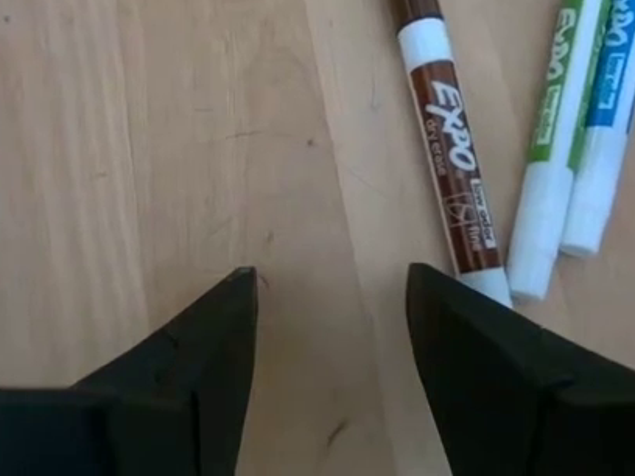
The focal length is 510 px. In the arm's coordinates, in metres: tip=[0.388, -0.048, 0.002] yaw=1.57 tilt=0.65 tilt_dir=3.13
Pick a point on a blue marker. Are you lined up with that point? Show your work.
Blue marker: at (610, 72)
Going straight down, the gripper lands at: (326, 285)
Offset right in the picture ~ 0.067 m
Offset up in the picture ~ 0.048 m
Picture right, in the arm's axes = (cos(yaw), sin(yaw)) = (cos(1.57), sin(1.57)) = (0.001, 1.000)
Picture up, in the arm's axes = (-sin(yaw), cos(yaw)) = (-1.000, 0.001)
Move = offset right * picture right + offset up * picture up = 0.067 * (0.001, 1.000) + 0.048 * (-1.000, 0.001) = (-0.048, 0.067) m
Goal = tip + move = (0.388, -0.048) + (-0.048, 0.067) = (0.340, 0.019) m
Distance to move = sqrt((-0.048)**2 + 0.067**2) = 0.082 m
Lined up (within 0.02 m)? 0.082 >= 0.02, so no
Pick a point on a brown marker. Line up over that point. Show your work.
Brown marker: at (439, 120)
Going straight down, the gripper lands at: (326, 285)
Offset right in the picture ~ 0.026 m
Offset up in the picture ~ 0.036 m
Picture right, in the arm's axes = (cos(yaw), sin(yaw)) = (cos(1.57), sin(1.57)) = (0.001, 1.000)
Picture up, in the arm's axes = (-sin(yaw), cos(yaw)) = (-1.000, 0.001)
Move = offset right * picture right + offset up * picture up = 0.026 * (0.001, 1.000) + 0.036 * (-1.000, 0.001) = (-0.036, 0.026) m
Goal = tip + move = (0.388, -0.048) + (-0.036, 0.026) = (0.352, -0.022) m
Distance to move = sqrt((-0.036)**2 + 0.026**2) = 0.044 m
Lined up to begin with (within 0.02 m)? 0.044 >= 0.02, so no
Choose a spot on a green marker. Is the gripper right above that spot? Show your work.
Green marker: at (556, 103)
Going straight down, the gripper lands at: (326, 285)
Offset right in the picture ~ 0.055 m
Offset up in the picture ~ 0.042 m
Picture right, in the arm's axes = (cos(yaw), sin(yaw)) = (cos(1.57), sin(1.57)) = (0.001, 1.000)
Picture up, in the arm's axes = (-sin(yaw), cos(yaw)) = (-1.000, 0.001)
Move = offset right * picture right + offset up * picture up = 0.055 * (0.001, 1.000) + 0.042 * (-1.000, 0.001) = (-0.042, 0.055) m
Goal = tip + move = (0.388, -0.048) + (-0.042, 0.055) = (0.346, 0.007) m
Distance to move = sqrt((-0.042)**2 + 0.055**2) = 0.069 m
Lined up (within 0.02 m)? 0.069 >= 0.02, so no
